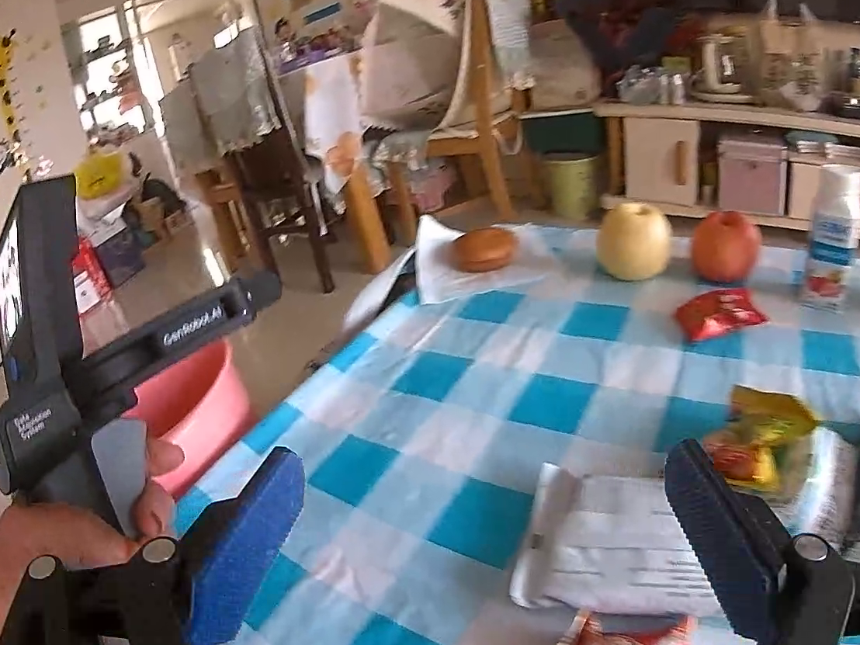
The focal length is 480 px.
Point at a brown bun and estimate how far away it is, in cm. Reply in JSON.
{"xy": [485, 248], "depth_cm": 53.2}
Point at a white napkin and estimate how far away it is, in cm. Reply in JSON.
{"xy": [445, 270], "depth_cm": 55.5}
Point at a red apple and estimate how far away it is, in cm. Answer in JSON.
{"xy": [726, 247], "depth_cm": 41.3}
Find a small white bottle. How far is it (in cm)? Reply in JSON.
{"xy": [833, 239], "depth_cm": 33.3}
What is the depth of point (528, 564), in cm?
22.8
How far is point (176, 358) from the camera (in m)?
0.150
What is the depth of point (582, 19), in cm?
127.6
